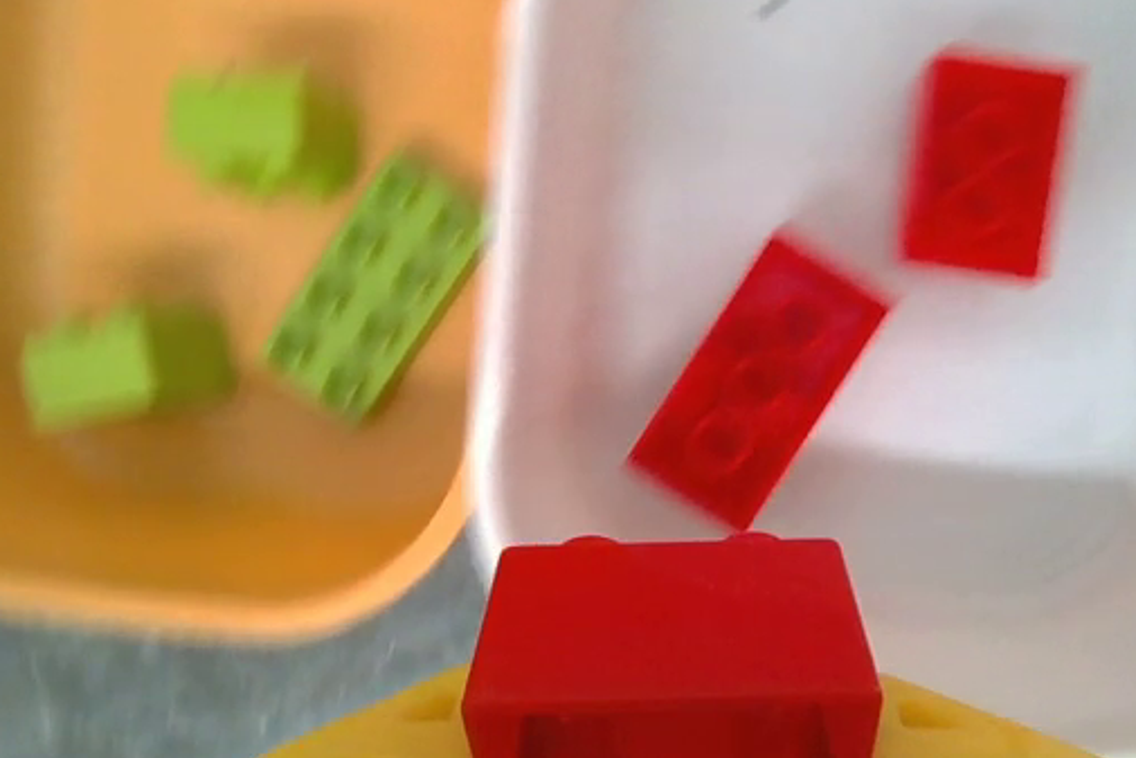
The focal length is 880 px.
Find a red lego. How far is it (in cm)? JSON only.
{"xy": [671, 720], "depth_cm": 6.6}
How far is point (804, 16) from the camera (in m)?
0.216
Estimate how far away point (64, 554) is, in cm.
18.8
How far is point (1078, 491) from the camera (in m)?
0.215
